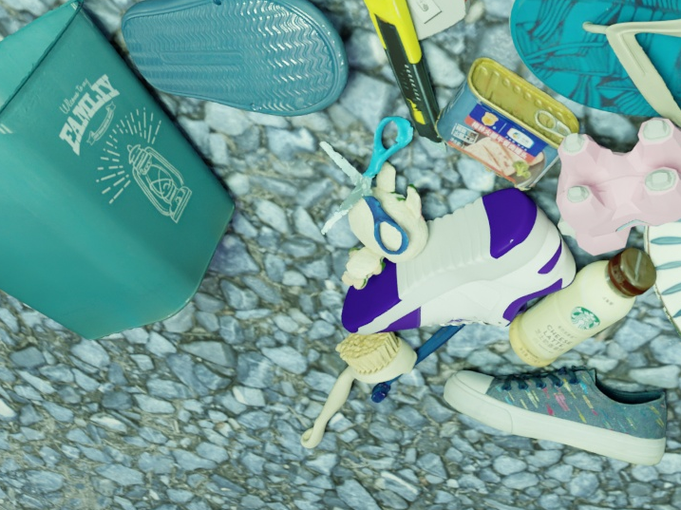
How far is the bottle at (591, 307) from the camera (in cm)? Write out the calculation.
Edges: (514, 352), (651, 260)
Physical size across the view ≈ 15.0 cm
Size in pixels = sqrt((651 - 514)^2 + (352 - 260)^2) = 165 px
Focal length ≈ 870 px
Depth = focal length * physical size / size in pixels = 870 * 15.0 / 165 = 79.1 cm
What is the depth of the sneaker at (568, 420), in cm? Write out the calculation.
Edges: (447, 380), (666, 432)
Physical size across the view ≈ 23.4 cm
Size in pixels = sqrt((666 - 447)^2 + (432 - 380)^2) = 225 px
Depth = focal length * physical size / size in pixels = 870 * 23.4 / 225 = 90.5 cm
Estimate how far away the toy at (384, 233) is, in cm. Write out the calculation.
Edges: (386, 162), (358, 288)
Physical size across the view ≈ 11.5 cm
Size in pixels = sqrt((386 - 358)^2 + (288 - 162)^2) = 129 px
Depth = focal length * physical size / size in pixels = 870 * 11.5 / 129 = 77.6 cm
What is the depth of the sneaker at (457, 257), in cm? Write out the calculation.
Edges: (355, 333), (544, 212)
Physical size across the view ≈ 20.7 cm
Size in pixels = sqrt((544 - 355)^2 + (333 - 212)^2) = 224 px
Depth = focal length * physical size / size in pixels = 870 * 20.7 / 224 = 80.4 cm
